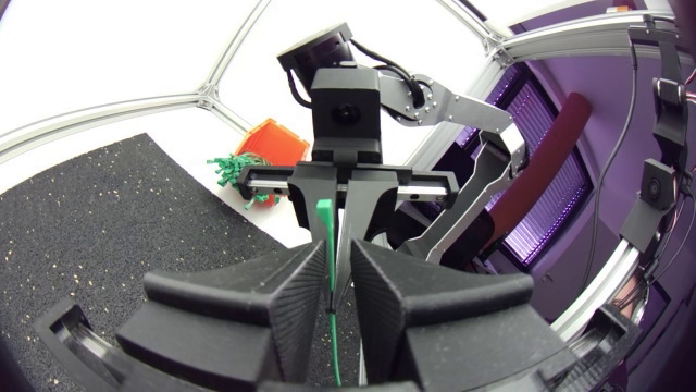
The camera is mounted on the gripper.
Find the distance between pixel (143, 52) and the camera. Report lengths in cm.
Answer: 37.8
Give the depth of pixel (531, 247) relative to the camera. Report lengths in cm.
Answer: 272.5
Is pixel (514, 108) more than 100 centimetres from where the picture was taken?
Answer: yes
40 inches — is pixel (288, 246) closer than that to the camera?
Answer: yes
